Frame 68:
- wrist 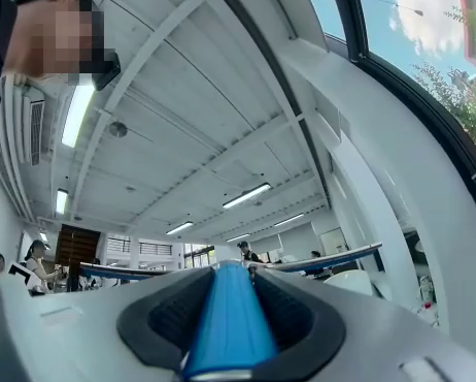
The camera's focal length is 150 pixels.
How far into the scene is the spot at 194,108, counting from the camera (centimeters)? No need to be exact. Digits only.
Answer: 173
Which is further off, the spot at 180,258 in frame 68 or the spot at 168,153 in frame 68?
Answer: spot at 180,258 in frame 68
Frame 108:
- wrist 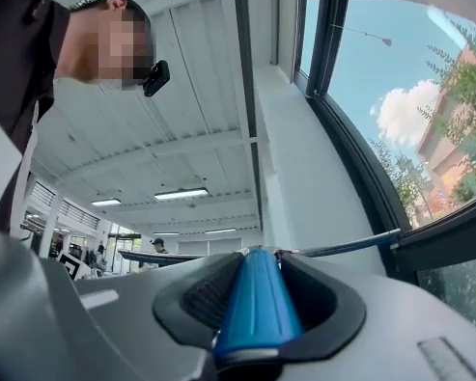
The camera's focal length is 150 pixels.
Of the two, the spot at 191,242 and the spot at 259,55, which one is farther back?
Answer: spot at 191,242
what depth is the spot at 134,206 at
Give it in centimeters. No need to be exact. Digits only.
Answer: 395
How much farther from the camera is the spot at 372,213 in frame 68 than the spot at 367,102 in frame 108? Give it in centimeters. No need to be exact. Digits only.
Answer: 68
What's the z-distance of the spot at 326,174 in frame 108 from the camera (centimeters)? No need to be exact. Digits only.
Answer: 43
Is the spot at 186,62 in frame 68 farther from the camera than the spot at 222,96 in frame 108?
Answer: No.
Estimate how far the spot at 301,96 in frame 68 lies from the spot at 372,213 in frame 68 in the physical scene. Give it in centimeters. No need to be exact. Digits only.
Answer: 137
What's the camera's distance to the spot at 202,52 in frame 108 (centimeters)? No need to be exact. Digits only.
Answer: 113
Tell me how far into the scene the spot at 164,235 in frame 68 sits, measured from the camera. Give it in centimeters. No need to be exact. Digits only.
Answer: 393
